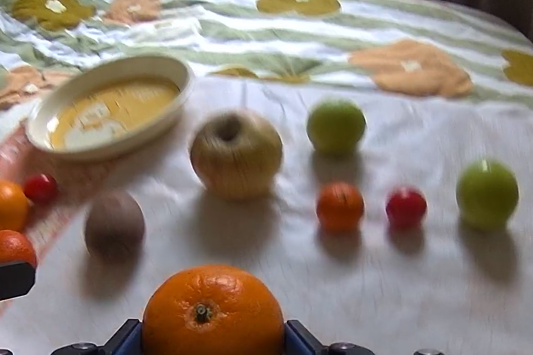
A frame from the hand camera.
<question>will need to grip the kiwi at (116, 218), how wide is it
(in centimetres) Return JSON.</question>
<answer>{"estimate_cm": 4.7}</answer>
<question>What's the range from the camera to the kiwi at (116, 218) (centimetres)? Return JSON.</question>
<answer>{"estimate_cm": 28.7}</answer>
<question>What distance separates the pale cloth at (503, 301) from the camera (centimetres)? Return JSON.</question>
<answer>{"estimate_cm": 21.8}</answer>
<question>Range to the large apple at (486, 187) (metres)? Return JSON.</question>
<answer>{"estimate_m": 0.234}</answer>
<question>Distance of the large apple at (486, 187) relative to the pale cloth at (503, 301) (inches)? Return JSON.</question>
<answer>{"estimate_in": 3.3}</answer>
